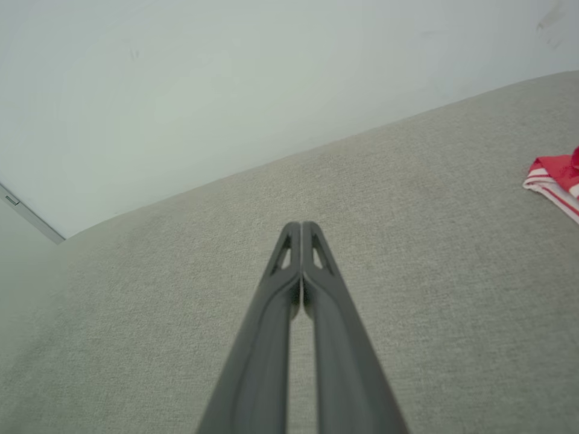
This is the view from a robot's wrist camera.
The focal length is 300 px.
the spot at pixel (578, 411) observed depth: 14 centimetres.
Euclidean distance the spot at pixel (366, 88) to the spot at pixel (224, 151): 36 centimetres.
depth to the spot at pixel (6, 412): 30 centimetres.
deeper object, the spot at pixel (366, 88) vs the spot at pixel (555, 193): The spot at pixel (366, 88).
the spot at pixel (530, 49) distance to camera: 51 centimetres.
